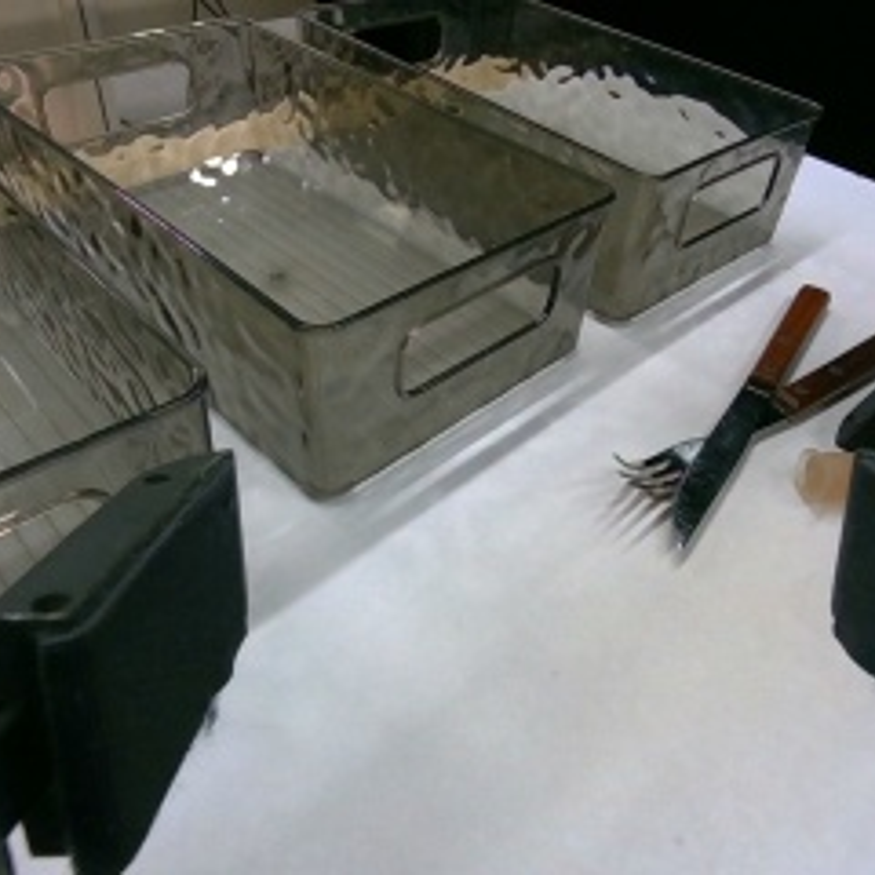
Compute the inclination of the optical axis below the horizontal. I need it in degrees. 43°
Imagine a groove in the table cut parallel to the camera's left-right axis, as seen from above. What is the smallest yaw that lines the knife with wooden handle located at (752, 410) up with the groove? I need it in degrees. 56°
